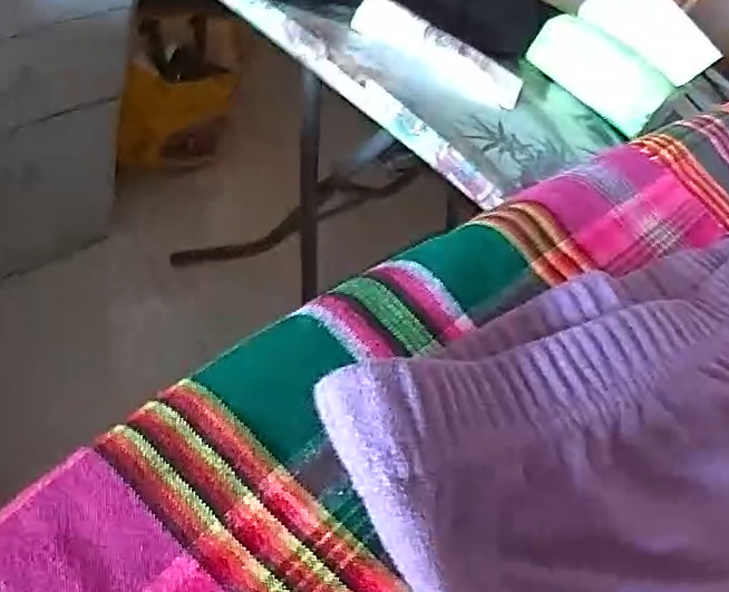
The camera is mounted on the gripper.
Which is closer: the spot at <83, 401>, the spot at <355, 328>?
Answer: The spot at <355, 328>.
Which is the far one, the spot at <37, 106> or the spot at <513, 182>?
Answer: The spot at <37, 106>.
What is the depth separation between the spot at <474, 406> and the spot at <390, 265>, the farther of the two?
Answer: 5 centimetres.
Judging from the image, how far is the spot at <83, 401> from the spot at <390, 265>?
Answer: 80 centimetres.
